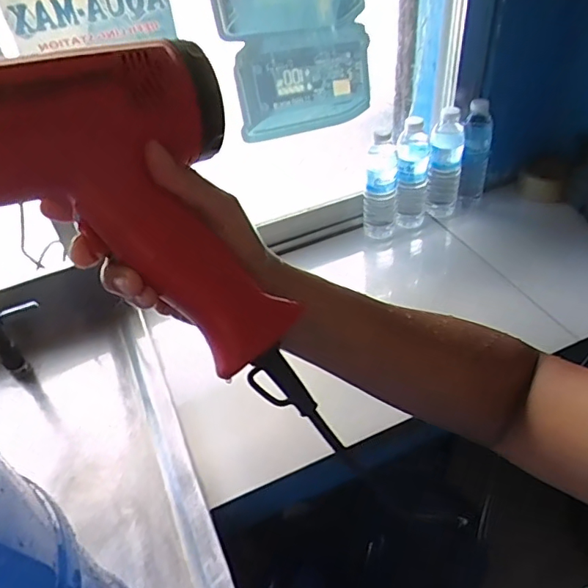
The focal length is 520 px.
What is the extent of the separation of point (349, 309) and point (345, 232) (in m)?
0.674

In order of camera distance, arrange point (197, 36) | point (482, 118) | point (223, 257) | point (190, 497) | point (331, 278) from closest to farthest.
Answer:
point (223, 257) → point (190, 497) → point (197, 36) → point (482, 118) → point (331, 278)

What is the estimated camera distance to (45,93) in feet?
0.801

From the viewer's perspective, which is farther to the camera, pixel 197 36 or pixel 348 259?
pixel 348 259

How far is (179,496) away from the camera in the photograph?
608 mm

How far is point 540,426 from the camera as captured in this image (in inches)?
13.19

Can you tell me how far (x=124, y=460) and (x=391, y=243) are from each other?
0.606m

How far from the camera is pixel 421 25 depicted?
0.983 m

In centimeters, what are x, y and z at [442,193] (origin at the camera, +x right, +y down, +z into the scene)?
(28.5, -19.4, 99.9)

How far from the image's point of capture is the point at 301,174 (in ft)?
3.016

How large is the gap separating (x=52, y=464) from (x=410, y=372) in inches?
20.35

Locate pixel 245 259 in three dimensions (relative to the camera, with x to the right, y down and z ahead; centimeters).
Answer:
(-2.8, -2.0, 30.1)

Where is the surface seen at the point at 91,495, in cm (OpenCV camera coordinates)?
(-24.4, 24.2, 62.5)

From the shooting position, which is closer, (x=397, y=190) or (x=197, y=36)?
(x=197, y=36)

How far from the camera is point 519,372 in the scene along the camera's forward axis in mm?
369

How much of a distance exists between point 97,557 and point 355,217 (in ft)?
2.279

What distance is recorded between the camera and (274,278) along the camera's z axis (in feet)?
1.039

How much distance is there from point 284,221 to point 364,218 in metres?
0.161

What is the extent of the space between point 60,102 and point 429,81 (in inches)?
36.09

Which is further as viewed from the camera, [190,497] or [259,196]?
[259,196]

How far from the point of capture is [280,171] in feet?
2.965

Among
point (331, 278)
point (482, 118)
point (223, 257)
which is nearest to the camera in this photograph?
point (223, 257)

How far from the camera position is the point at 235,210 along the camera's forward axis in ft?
0.989
